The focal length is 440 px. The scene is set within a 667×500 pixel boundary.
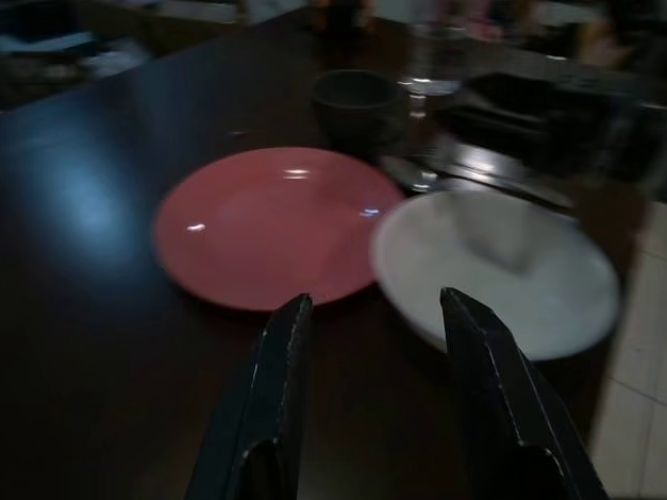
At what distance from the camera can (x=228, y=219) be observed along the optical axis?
39.4cm

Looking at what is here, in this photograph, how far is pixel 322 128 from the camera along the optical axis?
470mm

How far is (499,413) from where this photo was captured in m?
0.071

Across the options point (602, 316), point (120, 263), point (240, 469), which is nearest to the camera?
point (240, 469)

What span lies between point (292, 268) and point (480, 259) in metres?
0.150

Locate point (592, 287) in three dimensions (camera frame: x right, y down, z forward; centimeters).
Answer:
(18.3, 2.7, 30.9)

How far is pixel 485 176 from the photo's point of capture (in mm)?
443

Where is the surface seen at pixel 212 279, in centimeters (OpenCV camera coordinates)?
(-9.0, 2.2, 33.0)

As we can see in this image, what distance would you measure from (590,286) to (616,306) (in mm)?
26

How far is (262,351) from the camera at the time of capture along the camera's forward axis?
83 mm

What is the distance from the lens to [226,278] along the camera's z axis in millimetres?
335

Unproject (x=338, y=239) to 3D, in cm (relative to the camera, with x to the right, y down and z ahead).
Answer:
(0.5, -0.9, 37.7)

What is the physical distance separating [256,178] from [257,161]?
0.068 feet

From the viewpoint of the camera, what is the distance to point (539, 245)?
0.341 meters

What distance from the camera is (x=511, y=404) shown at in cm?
7.0

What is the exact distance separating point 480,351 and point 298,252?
289 millimetres

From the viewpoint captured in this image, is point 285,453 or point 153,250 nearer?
point 285,453

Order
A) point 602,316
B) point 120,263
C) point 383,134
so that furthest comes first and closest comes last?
point 383,134
point 120,263
point 602,316

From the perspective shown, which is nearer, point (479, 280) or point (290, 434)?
point (290, 434)

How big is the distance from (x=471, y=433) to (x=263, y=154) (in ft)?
1.317

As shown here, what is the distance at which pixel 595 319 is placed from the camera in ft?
0.928

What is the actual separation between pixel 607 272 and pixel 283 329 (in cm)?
30.1

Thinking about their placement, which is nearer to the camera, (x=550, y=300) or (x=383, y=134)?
(x=550, y=300)
